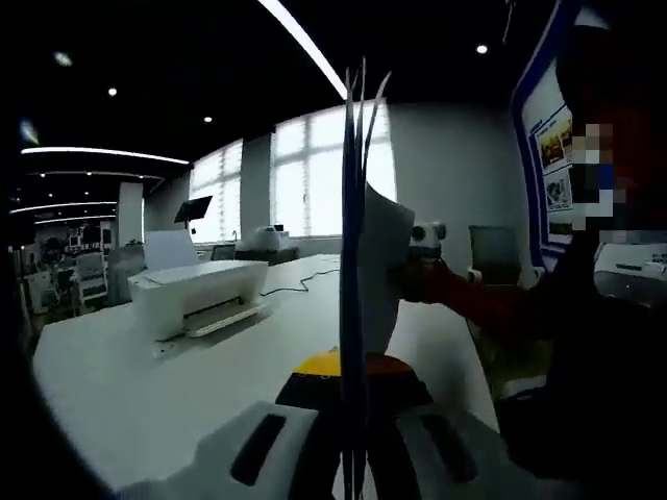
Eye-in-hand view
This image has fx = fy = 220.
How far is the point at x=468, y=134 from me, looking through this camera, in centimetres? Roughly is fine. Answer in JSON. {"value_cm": 202}
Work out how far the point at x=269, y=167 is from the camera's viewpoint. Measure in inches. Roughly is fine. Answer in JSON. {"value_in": 114}
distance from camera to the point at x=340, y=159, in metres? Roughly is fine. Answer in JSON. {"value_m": 2.60}
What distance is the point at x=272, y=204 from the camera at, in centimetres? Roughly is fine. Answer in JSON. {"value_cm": 295}
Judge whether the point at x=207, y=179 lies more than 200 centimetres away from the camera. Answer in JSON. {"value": true}
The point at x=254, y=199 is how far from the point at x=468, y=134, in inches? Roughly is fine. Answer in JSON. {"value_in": 119}
